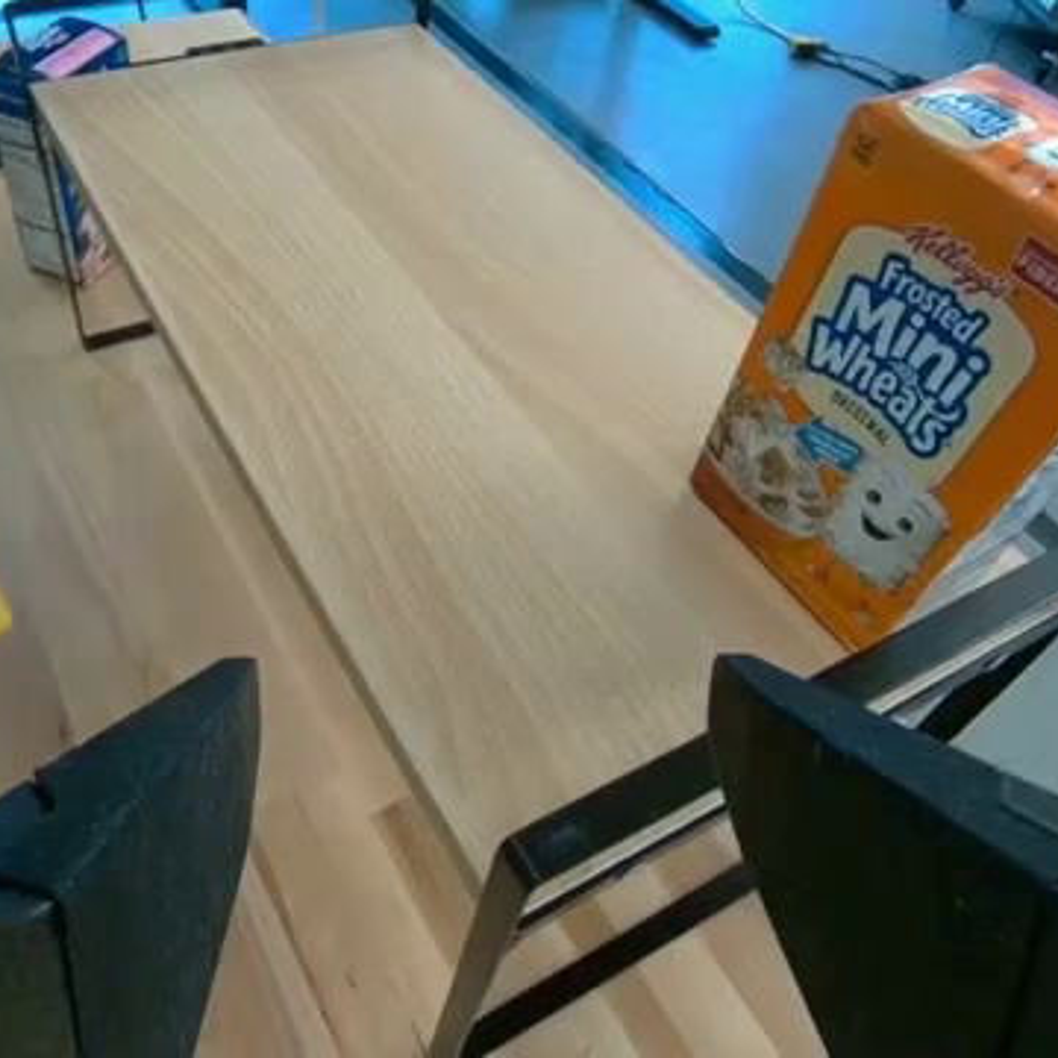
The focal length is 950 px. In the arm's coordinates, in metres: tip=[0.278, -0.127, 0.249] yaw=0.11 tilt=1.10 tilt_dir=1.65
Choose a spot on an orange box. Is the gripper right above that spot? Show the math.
Orange box: pixel (1018, 263)
Going straight down, the gripper lands: below the image
Offset right in the image: about 0.107 m
Offset up in the image: about 0.102 m
Image right, in the arm's axes = (cos(yaw), sin(yaw)) = (cos(0.11), sin(0.11)) = (0.994, 0.110)
Image up, in the arm's axes = (-sin(yaw), cos(yaw)) = (-0.110, 0.994)
Move = offset right * image right + offset up * image up = 0.107 * (0.994, 0.110) + 0.102 * (-0.110, 0.994) = (0.095, 0.113) m
Target = tip + move = (0.278, -0.127) + (0.095, 0.113) = (0.373, -0.014) m
Length of the move = sqrt(0.095^2 + 0.113^2) = 0.148 m
Lined up (within 0.02 m)? 0.148 >= 0.02, so no
